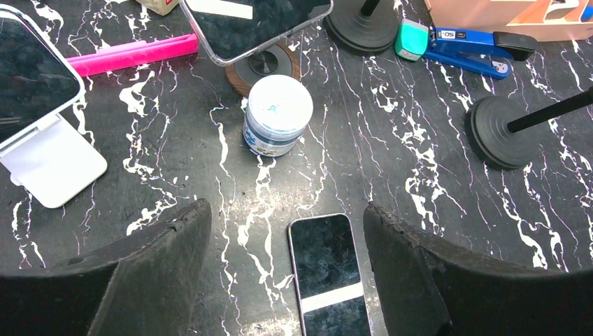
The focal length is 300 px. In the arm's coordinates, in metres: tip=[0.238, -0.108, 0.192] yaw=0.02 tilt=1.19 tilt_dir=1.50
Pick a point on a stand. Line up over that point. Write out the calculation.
Stand: at (361, 22)
Going straight down, the gripper lands at: (249, 237)
Gap right in the image ≈ 0.140 m
Gap up in the image ≈ 0.293 m
Image right, in the arm's axes = (cos(yaw), sin(yaw)) = (cos(0.02), sin(0.02)) = (1.000, 0.020)
Image up, in the arm's axes = (-sin(yaw), cos(yaw)) = (-0.020, 1.000)
Move = gap right × image right + gap up × image up = 0.140 × (1.000, 0.020) + 0.293 × (-0.020, 1.000) = (0.134, 0.296) m
New position = tip + move = (0.238, -0.108) + (0.134, 0.296) = (0.372, 0.188) m
Length of the move = √(0.134² + 0.296²) = 0.325 m
Lined up already (within 0.02 m)? 0.325 ≥ 0.02, so no
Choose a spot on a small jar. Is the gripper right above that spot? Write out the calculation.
Small jar: at (278, 112)
Going straight down, the gripper lands at: (249, 237)
Gap right in the image ≈ 0.016 m
Gap up in the image ≈ 0.112 m
Image right, in the arm's axes = (cos(yaw), sin(yaw)) = (cos(0.02), sin(0.02)) = (1.000, 0.020)
Image up, in the arm's axes = (-sin(yaw), cos(yaw)) = (-0.020, 1.000)
Move = gap right × image right + gap up × image up = 0.016 × (1.000, 0.020) + 0.112 × (-0.020, 1.000) = (0.014, 0.112) m
New position = tip + move = (0.238, -0.108) + (0.014, 0.112) = (0.252, 0.004) m
Length of the move = √(0.014² + 0.112²) = 0.113 m
Lined up (within 0.02 m)? 0.113 ≥ 0.02, so no
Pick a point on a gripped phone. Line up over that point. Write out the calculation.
Gripped phone: at (42, 87)
Going straight down, the gripper lands at: (249, 237)
Gap right in the image ≈ -0.171 m
Gap up in the image ≈ 0.099 m
Image right, in the arm's axes = (cos(yaw), sin(yaw)) = (cos(0.02), sin(0.02)) = (1.000, 0.020)
Image up, in the arm's axes = (-sin(yaw), cos(yaw)) = (-0.020, 1.000)
Move = gap right × image right + gap up × image up = -0.171 × (1.000, 0.020) + 0.099 × (-0.020, 1.000) = (-0.173, 0.096) m
New position = tip + move = (0.238, -0.108) + (-0.173, 0.096) = (0.065, -0.012) m
Length of the move = √((-0.173)² + 0.096²) = 0.198 m
Lined up already (within 0.02 m)? 0.198 ≥ 0.02, so no
